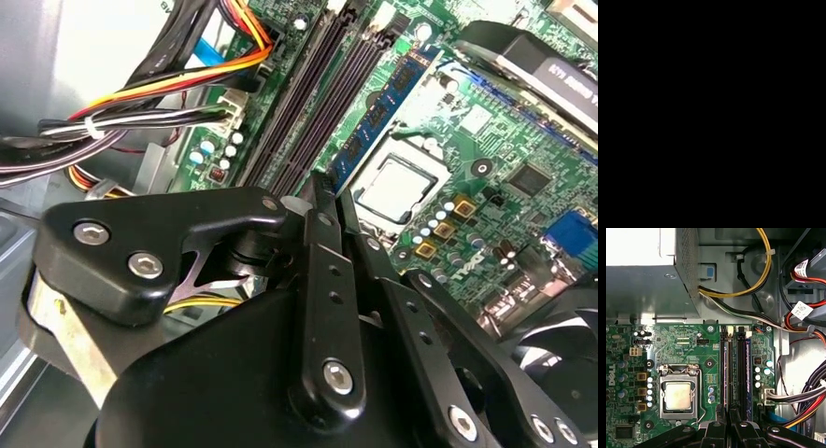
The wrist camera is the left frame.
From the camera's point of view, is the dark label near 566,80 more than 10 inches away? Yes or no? No.
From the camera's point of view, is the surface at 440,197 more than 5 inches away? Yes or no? Yes.
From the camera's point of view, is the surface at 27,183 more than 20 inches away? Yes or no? No.
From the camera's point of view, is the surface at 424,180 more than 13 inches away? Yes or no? No.
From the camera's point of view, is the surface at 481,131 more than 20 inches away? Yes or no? No.
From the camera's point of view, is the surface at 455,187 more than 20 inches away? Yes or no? No.
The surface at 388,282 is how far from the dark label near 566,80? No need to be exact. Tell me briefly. About 4 inches.
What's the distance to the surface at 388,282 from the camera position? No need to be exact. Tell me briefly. It's 4 inches away.
